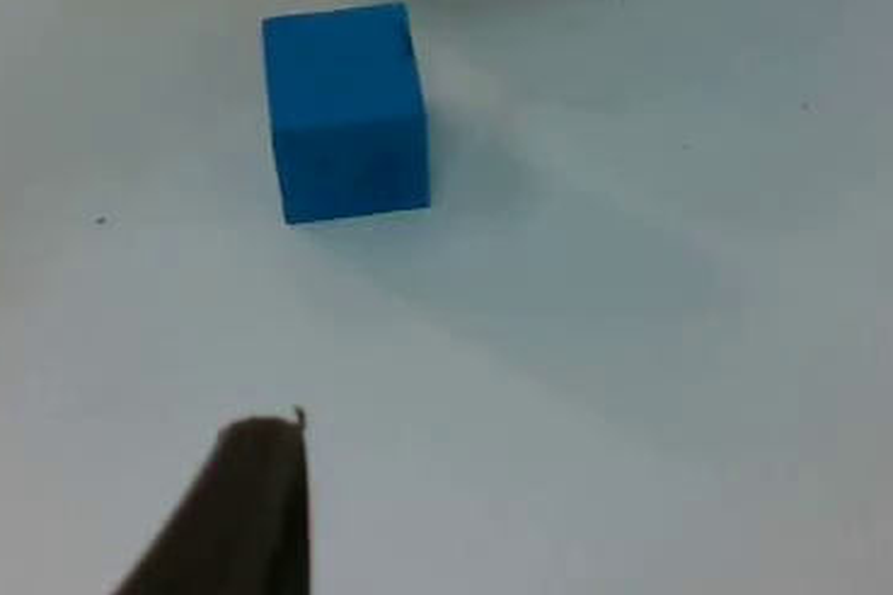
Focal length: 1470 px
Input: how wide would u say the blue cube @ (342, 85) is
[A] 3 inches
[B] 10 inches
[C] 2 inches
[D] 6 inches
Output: C
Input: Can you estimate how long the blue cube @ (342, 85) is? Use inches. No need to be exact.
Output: 3 inches
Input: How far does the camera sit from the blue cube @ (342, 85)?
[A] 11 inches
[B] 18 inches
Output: B
